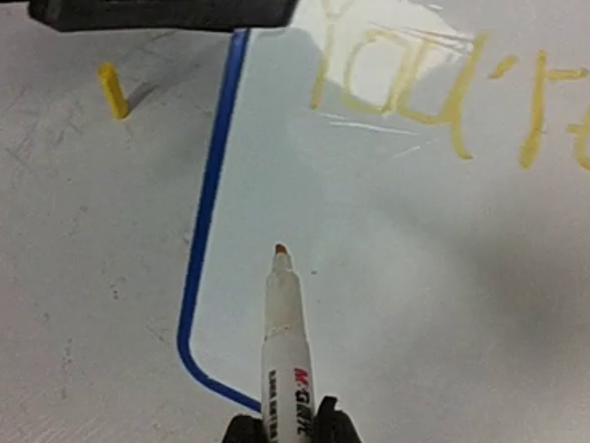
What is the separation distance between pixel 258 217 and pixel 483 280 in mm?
81

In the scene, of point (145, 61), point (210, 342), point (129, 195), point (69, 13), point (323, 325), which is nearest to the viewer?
point (69, 13)

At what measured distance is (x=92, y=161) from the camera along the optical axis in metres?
0.336

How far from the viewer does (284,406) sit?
9.5cm

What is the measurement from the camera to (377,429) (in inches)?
8.33

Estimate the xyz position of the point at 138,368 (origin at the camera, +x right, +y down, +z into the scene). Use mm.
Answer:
(-79, 76, 268)

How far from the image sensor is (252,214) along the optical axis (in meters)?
0.198

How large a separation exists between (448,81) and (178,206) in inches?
7.93

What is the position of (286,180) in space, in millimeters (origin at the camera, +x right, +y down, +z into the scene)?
(-3, -14, 188)

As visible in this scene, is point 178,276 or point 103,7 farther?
point 178,276

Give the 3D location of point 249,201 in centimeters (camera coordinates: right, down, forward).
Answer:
(-1.6, -0.7, 19.7)

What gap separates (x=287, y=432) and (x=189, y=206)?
9.46 inches

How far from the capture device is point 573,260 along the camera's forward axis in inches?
6.22

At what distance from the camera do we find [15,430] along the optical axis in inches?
9.72

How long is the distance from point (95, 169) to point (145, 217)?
0.173 feet

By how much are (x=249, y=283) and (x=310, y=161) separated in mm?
56

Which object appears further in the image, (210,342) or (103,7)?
(210,342)

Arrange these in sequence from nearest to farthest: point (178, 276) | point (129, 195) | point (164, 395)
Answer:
point (164, 395) < point (178, 276) < point (129, 195)

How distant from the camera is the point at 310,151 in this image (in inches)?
7.12

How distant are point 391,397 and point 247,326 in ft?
0.207

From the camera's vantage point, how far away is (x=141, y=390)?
0.261 metres

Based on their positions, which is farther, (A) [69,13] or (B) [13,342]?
(B) [13,342]

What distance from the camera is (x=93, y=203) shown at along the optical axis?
1.050ft
